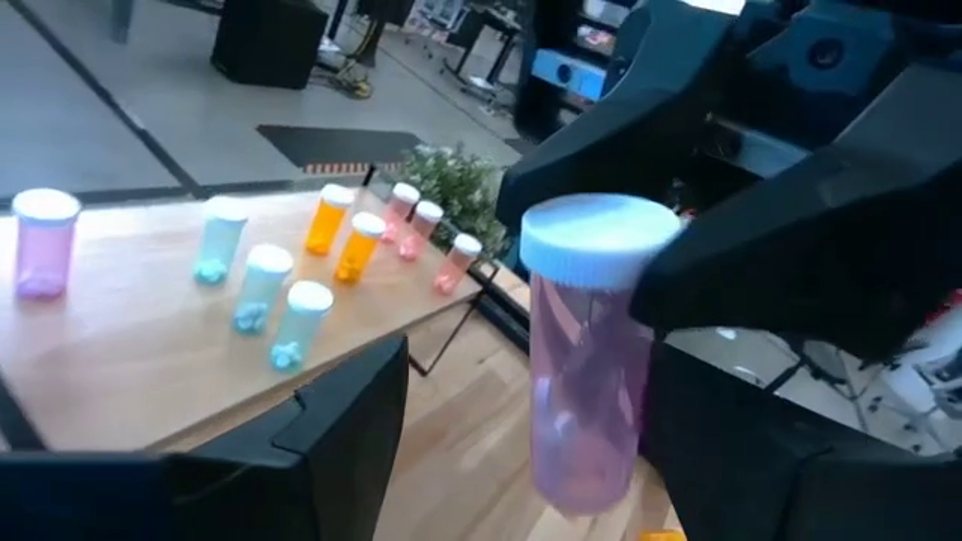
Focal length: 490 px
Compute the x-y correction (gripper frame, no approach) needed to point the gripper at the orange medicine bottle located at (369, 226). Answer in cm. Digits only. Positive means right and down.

(-10.7, 4.6)

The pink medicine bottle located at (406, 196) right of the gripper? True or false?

false

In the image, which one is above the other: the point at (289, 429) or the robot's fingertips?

the robot's fingertips

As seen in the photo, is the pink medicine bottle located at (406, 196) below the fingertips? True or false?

false

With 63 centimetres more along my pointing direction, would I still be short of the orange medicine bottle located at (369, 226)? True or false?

false

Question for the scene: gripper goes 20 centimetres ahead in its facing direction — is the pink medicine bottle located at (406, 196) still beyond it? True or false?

true

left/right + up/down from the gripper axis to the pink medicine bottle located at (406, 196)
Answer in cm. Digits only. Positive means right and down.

(-9.1, 3.9)

